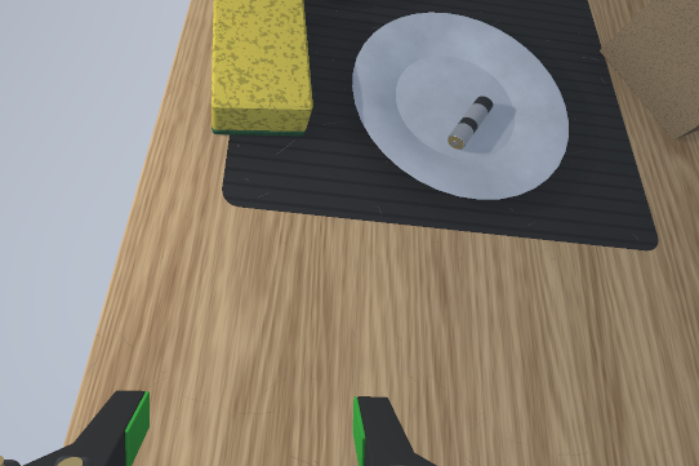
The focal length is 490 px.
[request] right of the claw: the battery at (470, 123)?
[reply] yep
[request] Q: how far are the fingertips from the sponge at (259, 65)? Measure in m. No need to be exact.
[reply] 0.26 m
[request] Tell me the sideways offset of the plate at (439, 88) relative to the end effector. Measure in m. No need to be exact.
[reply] right 0.13 m
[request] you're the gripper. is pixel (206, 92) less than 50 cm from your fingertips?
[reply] yep
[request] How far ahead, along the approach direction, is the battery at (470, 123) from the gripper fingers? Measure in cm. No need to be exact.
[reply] 27 cm
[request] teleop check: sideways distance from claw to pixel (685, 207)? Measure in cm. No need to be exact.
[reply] right 32 cm
